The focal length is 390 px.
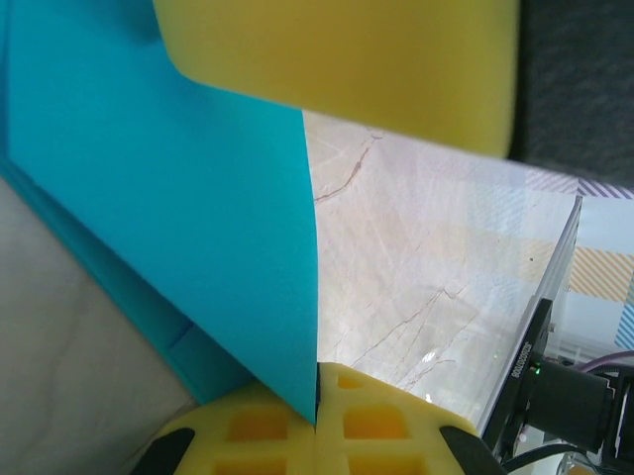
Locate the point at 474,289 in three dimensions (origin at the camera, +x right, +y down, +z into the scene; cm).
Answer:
(8.5, 2.6, 20.2)

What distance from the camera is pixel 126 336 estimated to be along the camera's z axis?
0.058 m

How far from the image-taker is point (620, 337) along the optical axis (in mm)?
617

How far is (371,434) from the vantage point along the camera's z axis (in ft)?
0.231

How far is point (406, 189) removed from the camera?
12.1 centimetres

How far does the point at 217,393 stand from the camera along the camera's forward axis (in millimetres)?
72

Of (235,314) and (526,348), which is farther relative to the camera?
(526,348)

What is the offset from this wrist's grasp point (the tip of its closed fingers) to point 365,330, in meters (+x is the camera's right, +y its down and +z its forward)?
(0.015, -0.008, 0.025)

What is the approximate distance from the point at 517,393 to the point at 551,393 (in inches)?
1.12

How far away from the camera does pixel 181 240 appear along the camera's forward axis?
57 mm

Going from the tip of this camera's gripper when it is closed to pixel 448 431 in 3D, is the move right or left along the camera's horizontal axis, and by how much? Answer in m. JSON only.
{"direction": "right", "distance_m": 0.020}

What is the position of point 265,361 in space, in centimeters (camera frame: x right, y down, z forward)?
(-0.8, 2.2, 6.8)

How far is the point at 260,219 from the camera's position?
0.066 m

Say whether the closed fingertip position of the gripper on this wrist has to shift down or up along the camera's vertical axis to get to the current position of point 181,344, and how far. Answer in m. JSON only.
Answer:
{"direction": "up", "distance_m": 0.018}

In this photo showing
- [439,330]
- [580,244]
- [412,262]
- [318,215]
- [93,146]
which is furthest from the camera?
[580,244]

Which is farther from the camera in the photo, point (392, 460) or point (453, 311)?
point (453, 311)

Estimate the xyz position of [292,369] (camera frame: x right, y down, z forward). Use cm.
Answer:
(-0.3, 2.4, 7.2)

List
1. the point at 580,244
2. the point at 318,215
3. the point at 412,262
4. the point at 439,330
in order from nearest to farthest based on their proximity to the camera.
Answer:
the point at 318,215 < the point at 412,262 < the point at 439,330 < the point at 580,244

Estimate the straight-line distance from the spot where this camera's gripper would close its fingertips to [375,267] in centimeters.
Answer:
3.9

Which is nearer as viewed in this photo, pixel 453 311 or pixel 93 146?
pixel 93 146

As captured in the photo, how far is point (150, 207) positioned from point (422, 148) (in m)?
0.094

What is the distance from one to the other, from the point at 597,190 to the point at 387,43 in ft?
2.087

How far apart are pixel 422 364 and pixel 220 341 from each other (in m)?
0.123

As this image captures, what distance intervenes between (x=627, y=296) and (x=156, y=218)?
72.7 centimetres

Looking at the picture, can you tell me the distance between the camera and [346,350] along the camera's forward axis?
0.111 m

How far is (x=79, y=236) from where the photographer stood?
0.049 metres
